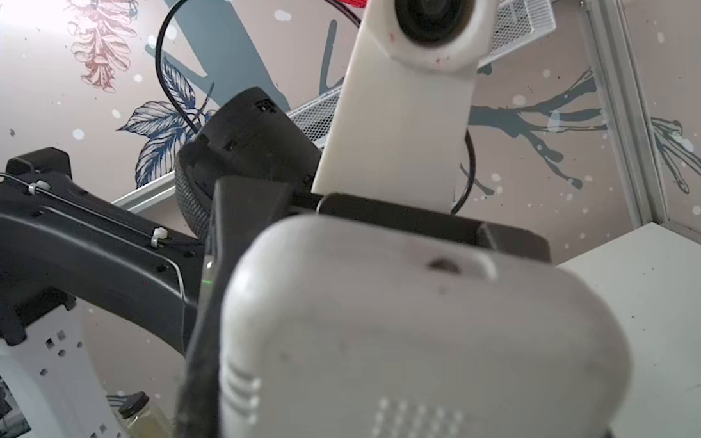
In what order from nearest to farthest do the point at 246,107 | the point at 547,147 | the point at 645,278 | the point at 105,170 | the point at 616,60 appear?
the point at 246,107, the point at 645,278, the point at 616,60, the point at 547,147, the point at 105,170

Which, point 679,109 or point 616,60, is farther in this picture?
point 616,60

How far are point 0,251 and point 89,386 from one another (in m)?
0.168

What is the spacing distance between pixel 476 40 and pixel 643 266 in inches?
22.41

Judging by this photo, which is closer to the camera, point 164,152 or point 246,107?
point 246,107

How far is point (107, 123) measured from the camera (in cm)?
70.0

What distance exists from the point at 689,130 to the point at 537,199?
21.8cm

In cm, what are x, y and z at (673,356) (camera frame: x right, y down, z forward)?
(32.7, 13.1, 40.8)

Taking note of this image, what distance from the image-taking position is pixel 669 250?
1.811ft

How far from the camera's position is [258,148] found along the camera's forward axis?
0.210 m

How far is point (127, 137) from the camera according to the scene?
704 mm

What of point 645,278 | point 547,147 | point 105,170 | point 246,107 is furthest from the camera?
point 105,170

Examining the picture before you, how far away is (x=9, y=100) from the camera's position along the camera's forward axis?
69.7cm

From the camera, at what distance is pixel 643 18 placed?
0.553 metres

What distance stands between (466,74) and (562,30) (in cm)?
61.3

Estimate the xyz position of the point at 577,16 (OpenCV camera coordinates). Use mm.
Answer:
(331, -272, 623)

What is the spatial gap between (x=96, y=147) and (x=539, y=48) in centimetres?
69.3

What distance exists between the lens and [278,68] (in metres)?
0.668

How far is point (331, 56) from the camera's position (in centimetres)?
65.9

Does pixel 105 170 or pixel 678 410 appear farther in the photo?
pixel 105 170

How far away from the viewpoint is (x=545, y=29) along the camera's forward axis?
0.525 meters

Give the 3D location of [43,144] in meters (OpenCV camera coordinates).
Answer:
(-0.473, -0.105, 0.713)

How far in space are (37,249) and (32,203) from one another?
30 millimetres
